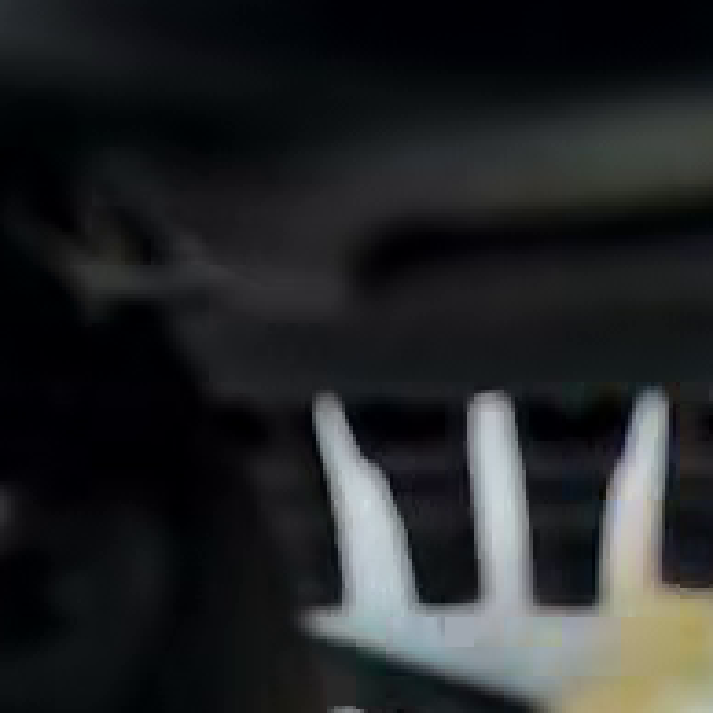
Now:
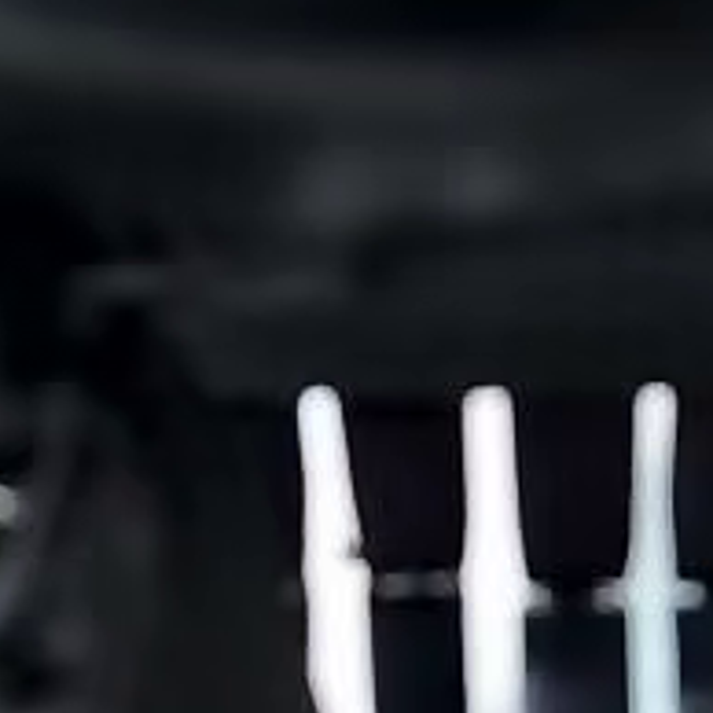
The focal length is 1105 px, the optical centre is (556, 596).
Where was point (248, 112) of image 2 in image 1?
on the gripper
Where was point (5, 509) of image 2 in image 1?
on the gripper
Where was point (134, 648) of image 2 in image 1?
on the gripper
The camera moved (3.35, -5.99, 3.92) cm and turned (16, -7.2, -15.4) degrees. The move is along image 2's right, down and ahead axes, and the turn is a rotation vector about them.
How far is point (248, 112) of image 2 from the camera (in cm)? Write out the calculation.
Same point in image 1: it moves with the camera, so can't triangulate
Estimated depth ≈ 4.8 cm
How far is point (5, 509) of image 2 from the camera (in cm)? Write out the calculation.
Same point in image 1: it moves with the camera, so can't triangulate
Estimated depth ≈ 5.2 cm
